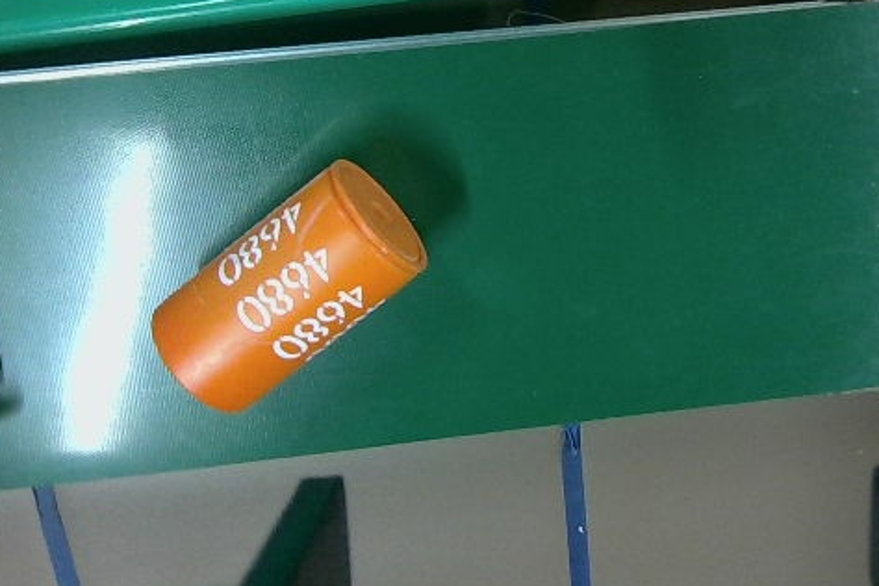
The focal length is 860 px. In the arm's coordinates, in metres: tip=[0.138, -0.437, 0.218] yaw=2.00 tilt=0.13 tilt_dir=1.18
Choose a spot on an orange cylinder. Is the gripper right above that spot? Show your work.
Orange cylinder: at (303, 277)
Where the gripper would land: (536, 254)
Error right in the picture ≈ -0.075 m
Error up in the picture ≈ 0.008 m, ignoring height (the point only appears below the landing spot because of the viewpoint)
Picture right, in the arm's axes = (cos(yaw), sin(yaw)) = (cos(2.00), sin(2.00)) = (-0.416, 0.909)
Picture up, in the arm's axes = (-sin(yaw), cos(yaw)) = (-0.909, -0.416)
Move = error right · picture right + error up · picture up = -0.075 · (-0.416, 0.909) + 0.008 · (-0.909, -0.416) = (0.024, -0.072) m
Target = tip + move = (0.138, -0.437) + (0.024, -0.072) = (0.162, -0.509) m
Distance to move = √(0.024² + (-0.072)²) = 0.076 m
Lined up (within 0.02 m)? 0.076 ≥ 0.02, so no
